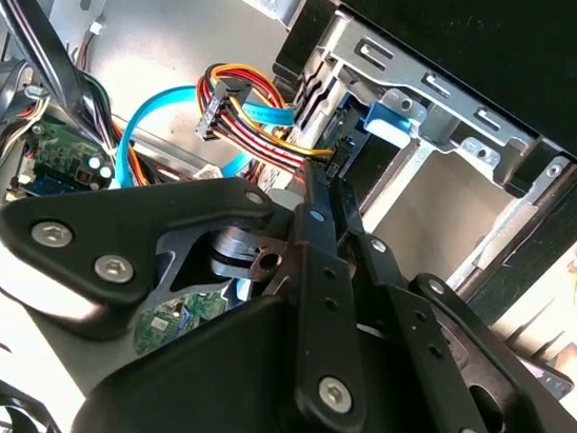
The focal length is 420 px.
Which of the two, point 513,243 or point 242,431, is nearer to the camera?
point 242,431

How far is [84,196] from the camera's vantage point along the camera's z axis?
8.2 cm

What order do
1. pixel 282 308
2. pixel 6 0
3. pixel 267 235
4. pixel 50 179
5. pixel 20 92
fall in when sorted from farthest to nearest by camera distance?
1. pixel 50 179
2. pixel 20 92
3. pixel 6 0
4. pixel 267 235
5. pixel 282 308

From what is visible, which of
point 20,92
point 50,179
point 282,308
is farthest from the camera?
point 50,179

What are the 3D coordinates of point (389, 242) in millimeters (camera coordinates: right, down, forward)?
(68, 18, 282)

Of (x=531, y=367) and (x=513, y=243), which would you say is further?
(x=531, y=367)

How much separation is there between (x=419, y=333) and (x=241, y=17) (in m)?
0.256

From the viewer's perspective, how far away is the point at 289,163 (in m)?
0.157

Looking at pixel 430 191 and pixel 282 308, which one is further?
pixel 430 191

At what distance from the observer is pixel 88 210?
0.262ft

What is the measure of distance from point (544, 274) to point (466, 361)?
85 millimetres

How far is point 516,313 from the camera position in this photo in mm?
396

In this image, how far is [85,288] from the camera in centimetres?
6.6

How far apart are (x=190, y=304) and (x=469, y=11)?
12.07 inches

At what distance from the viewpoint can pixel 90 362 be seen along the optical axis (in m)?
0.066

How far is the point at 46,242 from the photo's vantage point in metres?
0.069

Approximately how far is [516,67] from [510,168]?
0.126ft

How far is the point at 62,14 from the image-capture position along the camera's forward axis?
0.218 m

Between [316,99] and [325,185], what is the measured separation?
53mm

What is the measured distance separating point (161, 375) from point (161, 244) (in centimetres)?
3.1

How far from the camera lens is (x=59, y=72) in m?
0.177

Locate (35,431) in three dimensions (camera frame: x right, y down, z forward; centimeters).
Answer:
(-20.7, 17.6, 33.7)

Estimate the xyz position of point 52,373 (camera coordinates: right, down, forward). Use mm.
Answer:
(-38, 25, 66)
